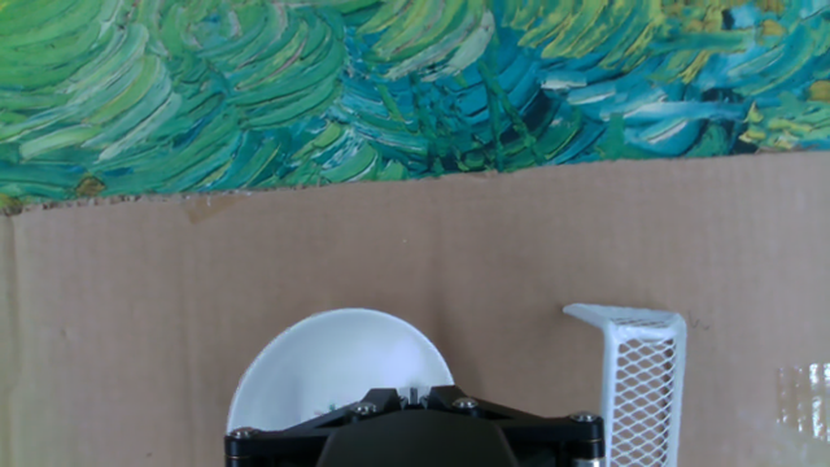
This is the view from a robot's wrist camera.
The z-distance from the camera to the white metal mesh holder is 23 centimeters.
